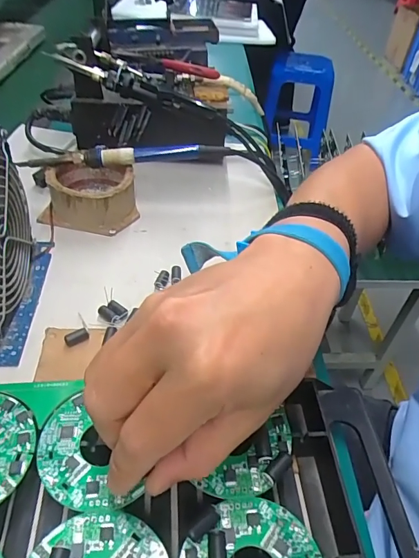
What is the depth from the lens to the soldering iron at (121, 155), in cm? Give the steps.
Edge pixels: (27, 160), (223, 152)
Physical span parallel to the image plane: about 19.5 cm
Span in pixels = sqrt((223 - 27)^2 + (160 - 152)^2) = 196 px
Focal length: about 420 px
Depth = focal length * physical span / span in pixels = 420 * 19.5 / 196 = 41.8 cm
